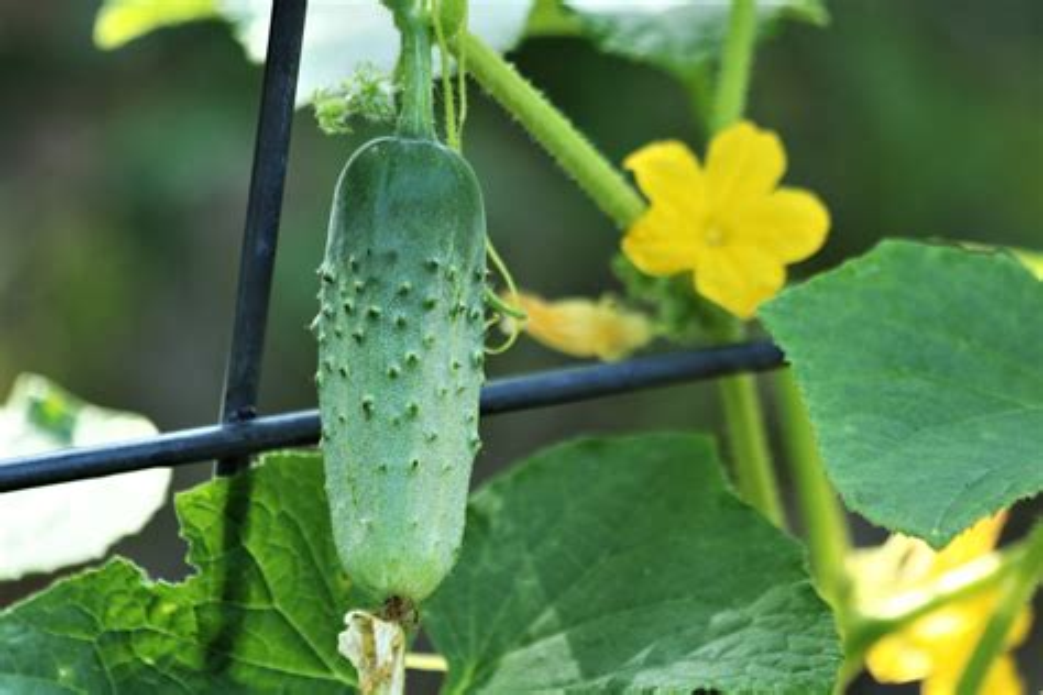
[request] Pick the farther one: the small unripe cucumber at (x=403, y=361) or the yellow cucumber flower at (x=725, y=216). Answer in a sentence.
[reply] Comparing how far the small unripe cucumber at (x=403, y=361) and the yellow cucumber flower at (x=725, y=216) are from the camera, the farther is the yellow cucumber flower.
[request] camera to the surface at (x=443, y=515) distance pls
(in cm) Answer in a sentence.
[reply] The image puts the surface at (x=443, y=515) at a depth of 62.8 cm.
[request] Quick check: how far is the small unripe cucumber at (x=403, y=361) from the yellow cucumber flower at (x=725, y=216)? (in cm) Answer in a sentence.
[reply] From the small unripe cucumber at (x=403, y=361) to the yellow cucumber flower at (x=725, y=216) it is 16.3 cm.
[request] Depth estimate for the surface at (x=852, y=370), please. (in cm) Answer in a sentence.
[reply] The surface at (x=852, y=370) sits 69.8 cm from the camera.
[request] How far does the camera sit from the surface at (x=938, y=531)? (in cm) Answer in a sentence.
[reply] The distance from the camera to the surface at (x=938, y=531) comes out to 65.1 cm.
[request] Work out how far the surface at (x=604, y=553) is from the camera's viewpoint. (in cm) Answer in a sentence.
[reply] The range from the camera to the surface at (x=604, y=553) is 74.0 cm.
